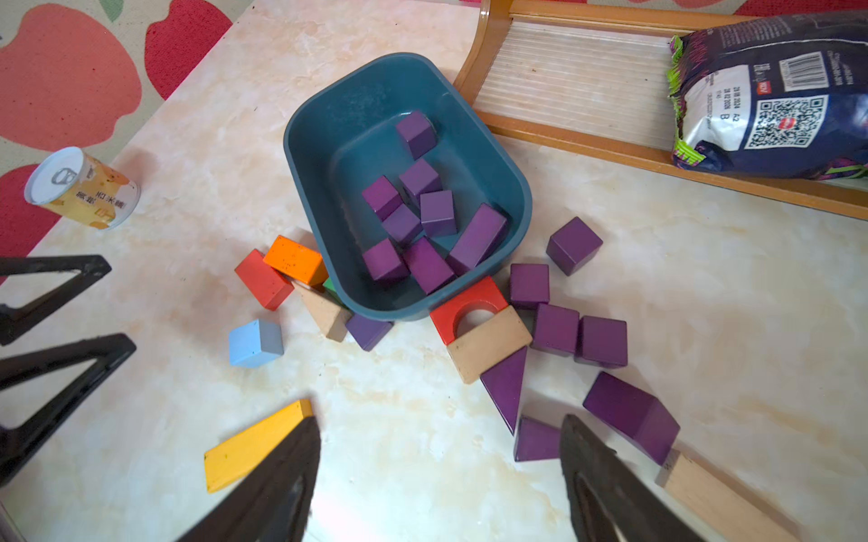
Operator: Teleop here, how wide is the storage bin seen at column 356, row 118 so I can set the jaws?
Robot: 165 mm
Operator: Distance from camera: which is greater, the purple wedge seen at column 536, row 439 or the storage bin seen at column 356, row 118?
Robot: the storage bin
